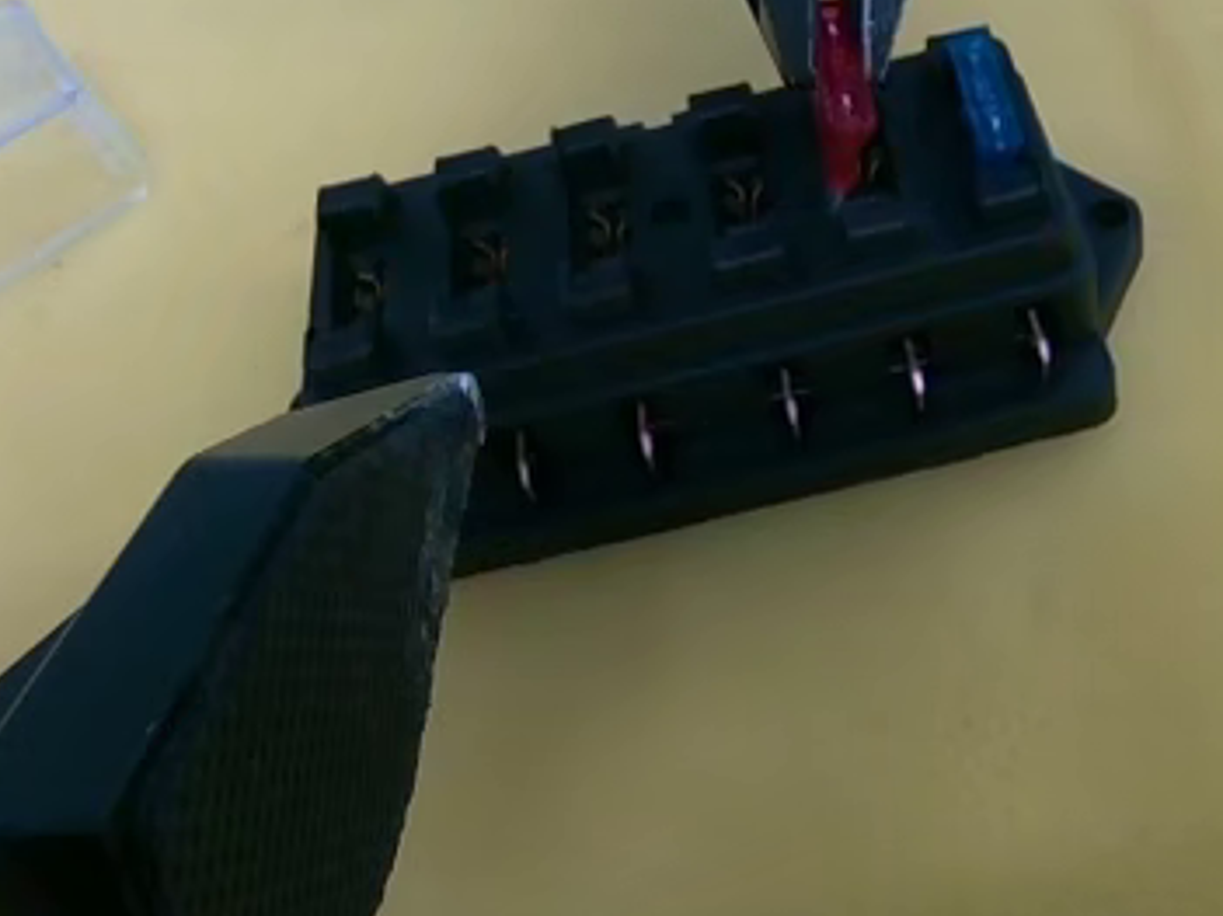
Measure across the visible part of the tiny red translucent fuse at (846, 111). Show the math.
True size ≈ 2.1 cm
Endpoints: (846, 1), (846, 193)
Size in the image = 193 - 1 = 192 px
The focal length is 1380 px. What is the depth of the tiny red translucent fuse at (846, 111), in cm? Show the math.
Distance = focal length × true size / size in the image = 1380 × 2.1 / 192 = 15.1 cm
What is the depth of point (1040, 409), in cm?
15.6
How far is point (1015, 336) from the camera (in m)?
0.153
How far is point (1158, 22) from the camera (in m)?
0.202
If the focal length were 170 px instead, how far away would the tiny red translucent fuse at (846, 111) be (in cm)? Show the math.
Distance = focal length × true size / size in the image = 170 × 2.1 / 192 = 1.9 cm
